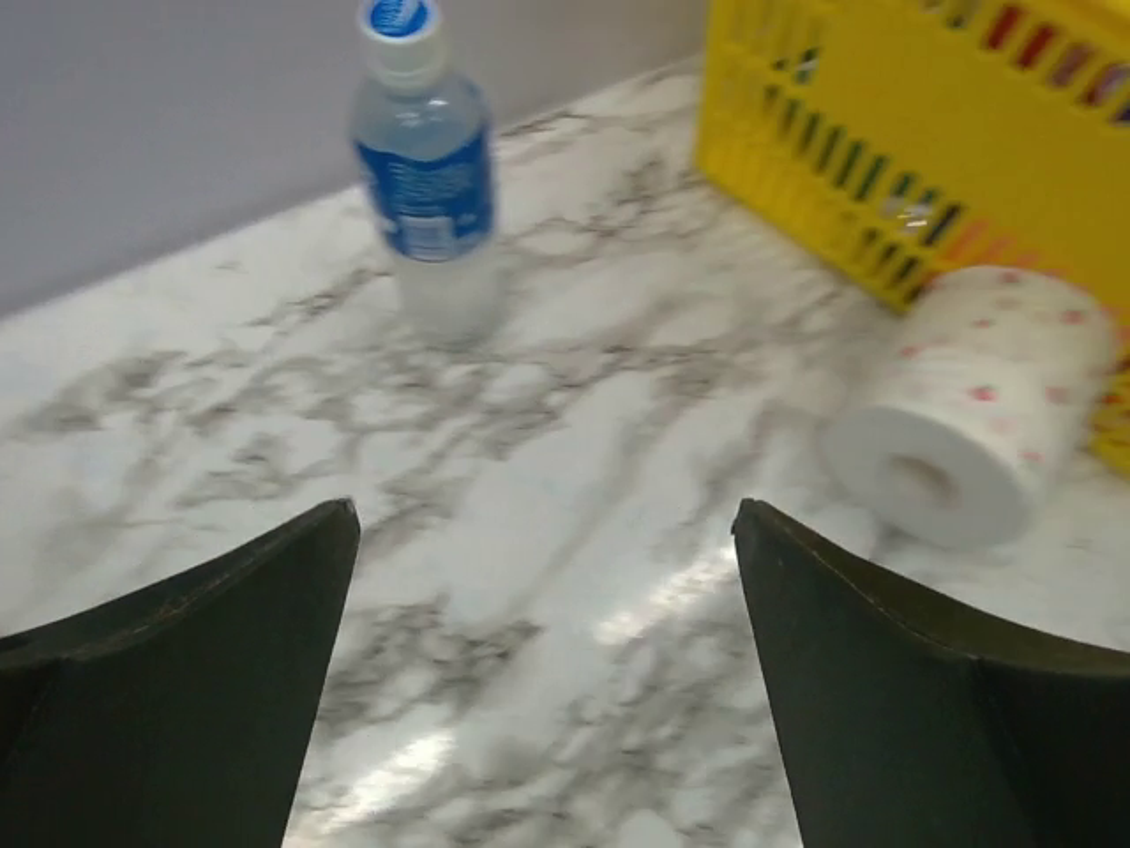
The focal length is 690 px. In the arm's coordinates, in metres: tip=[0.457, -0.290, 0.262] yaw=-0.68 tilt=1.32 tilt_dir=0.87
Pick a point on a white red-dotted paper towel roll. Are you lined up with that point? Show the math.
White red-dotted paper towel roll: at (956, 440)
Going straight down, the gripper lands at: (521, 663)
Offset right in the picture ≈ 0.200 m
Offset up in the picture ≈ 0.088 m
Picture right, in the arm's axes = (cos(yaw), sin(yaw)) = (cos(-0.68), sin(-0.68)) = (0.778, -0.629)
Picture up, in the arm's axes = (-sin(yaw), cos(yaw)) = (0.629, 0.778)
Move = offset right × picture right + offset up × picture up = 0.200 × (0.778, -0.629) + 0.088 × (0.629, 0.778) = (0.211, -0.057) m
Target = tip + move = (0.457, -0.290) + (0.211, -0.057) = (0.668, -0.347) m
Length of the move = √(0.211² + (-0.057)²) = 0.219 m
Lined up (within 0.02 m)? 0.219 ≥ 0.02, so no
